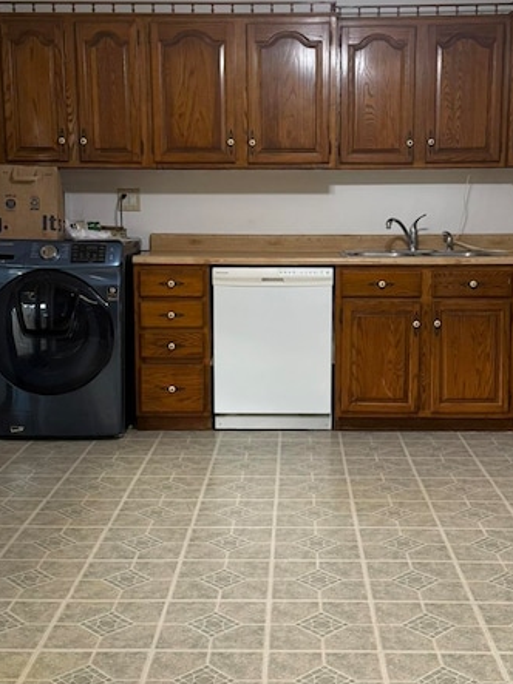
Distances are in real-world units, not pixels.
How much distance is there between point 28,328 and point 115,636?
7.07 feet

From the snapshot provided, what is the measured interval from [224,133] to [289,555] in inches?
95.5

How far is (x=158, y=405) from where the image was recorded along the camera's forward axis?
4.42 m

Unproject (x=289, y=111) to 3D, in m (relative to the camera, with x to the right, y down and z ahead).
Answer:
(0.18, -1.22, 4.45)

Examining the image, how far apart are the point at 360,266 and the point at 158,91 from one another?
4.64ft

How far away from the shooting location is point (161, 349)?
14.4ft

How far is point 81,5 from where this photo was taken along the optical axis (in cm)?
463

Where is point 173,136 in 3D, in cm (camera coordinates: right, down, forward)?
(-44, -109, 449)

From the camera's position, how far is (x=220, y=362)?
14.4 ft

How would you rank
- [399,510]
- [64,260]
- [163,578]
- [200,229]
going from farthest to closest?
[200,229] > [64,260] > [399,510] > [163,578]

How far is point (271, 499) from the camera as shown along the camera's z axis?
11.3 ft

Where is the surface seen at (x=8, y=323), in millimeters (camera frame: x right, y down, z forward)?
(-1210, -94, 4193)

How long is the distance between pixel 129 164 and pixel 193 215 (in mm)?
531

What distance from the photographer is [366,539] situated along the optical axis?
3038 millimetres

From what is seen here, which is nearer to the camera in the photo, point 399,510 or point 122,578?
point 122,578

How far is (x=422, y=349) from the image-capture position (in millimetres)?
4293

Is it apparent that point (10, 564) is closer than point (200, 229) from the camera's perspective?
Yes

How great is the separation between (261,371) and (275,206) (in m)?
1.07

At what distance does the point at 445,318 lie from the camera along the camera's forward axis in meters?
4.26

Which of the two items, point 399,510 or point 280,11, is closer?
point 399,510

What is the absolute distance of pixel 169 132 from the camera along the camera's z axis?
449 centimetres

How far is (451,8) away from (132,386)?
105 inches

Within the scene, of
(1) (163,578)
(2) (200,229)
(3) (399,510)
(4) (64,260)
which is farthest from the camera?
(2) (200,229)
